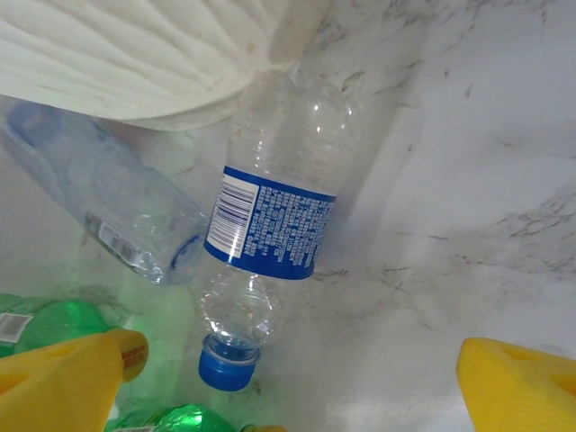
Query: If I nudge the green bottle at column 34, row 323 horizontally to increase its separation from the gripper, does it move right or left?
[A] left [B] right
Result: A
Query: Pulling a blind down over this picture from the top, which disappears first: the green bottle at column 34, row 323 or the labelled bottle at column 291, row 144?
[A] the green bottle [B] the labelled bottle
Result: B
Query: Sweeping the green bottle at column 34, row 323 farther from the labelled bottle at column 291, row 144: fingers go on which side of the green bottle at column 34, row 323, right or left, in the camera view?
[A] left [B] right
Result: B
